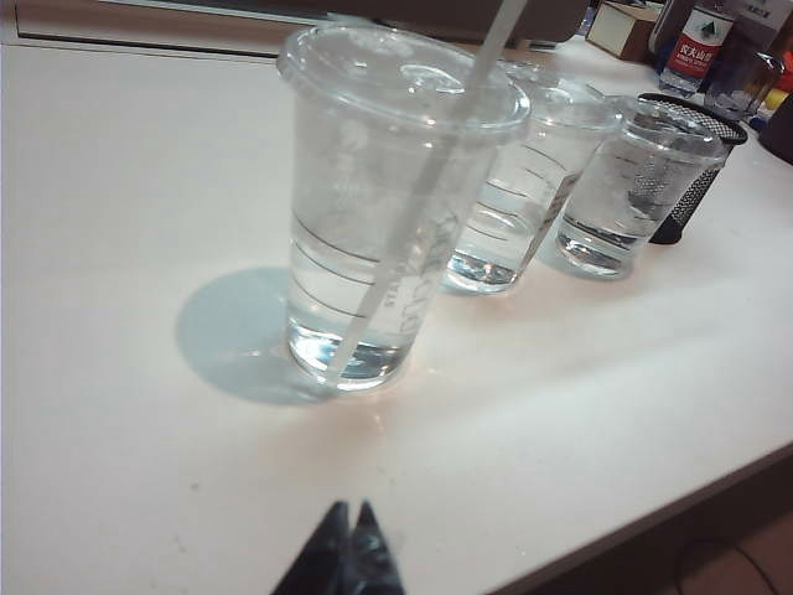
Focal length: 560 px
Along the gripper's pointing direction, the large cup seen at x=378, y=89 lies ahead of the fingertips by 14.5 cm.
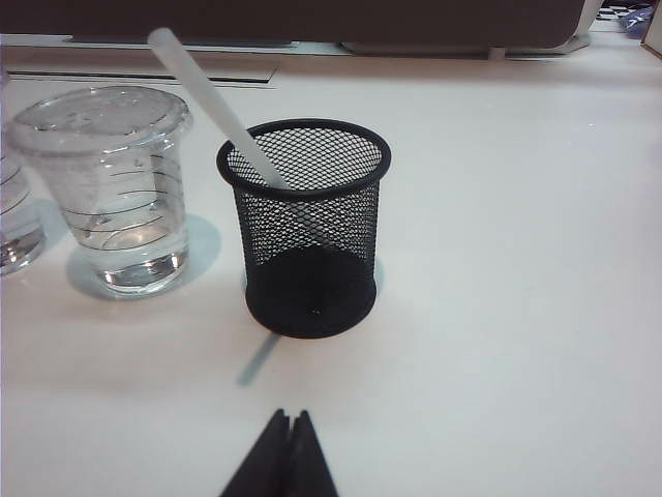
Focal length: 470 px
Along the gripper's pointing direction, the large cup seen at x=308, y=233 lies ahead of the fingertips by 14.0 cm.
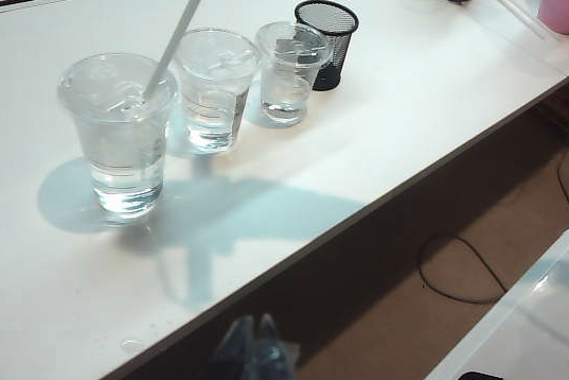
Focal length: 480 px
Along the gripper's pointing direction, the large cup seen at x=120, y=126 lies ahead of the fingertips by 28.3 cm.
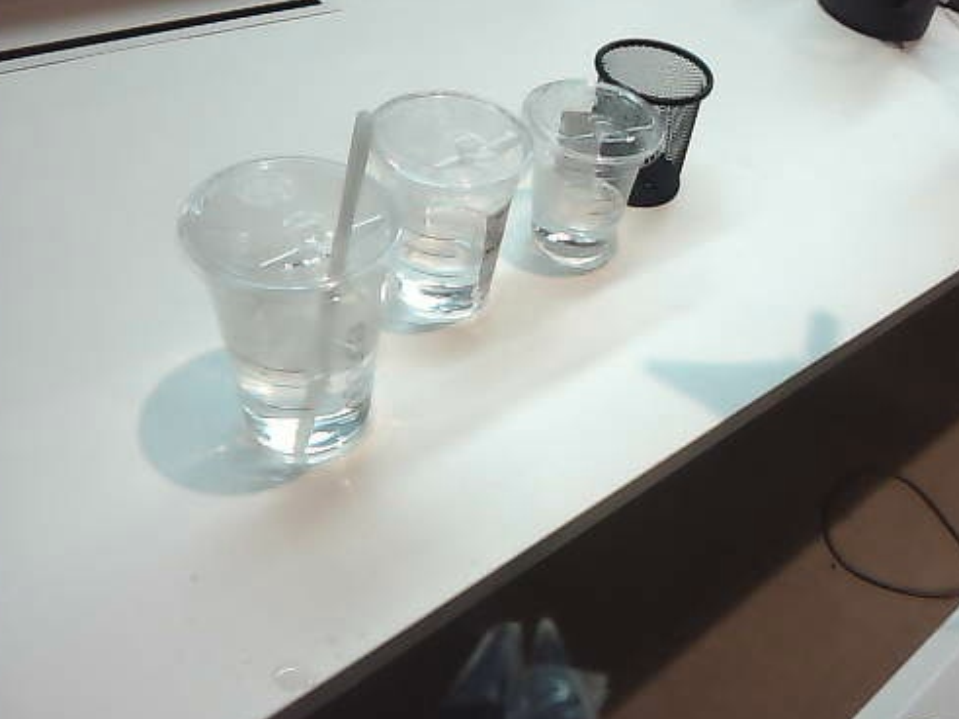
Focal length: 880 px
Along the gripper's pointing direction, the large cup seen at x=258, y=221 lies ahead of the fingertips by 30.7 cm.
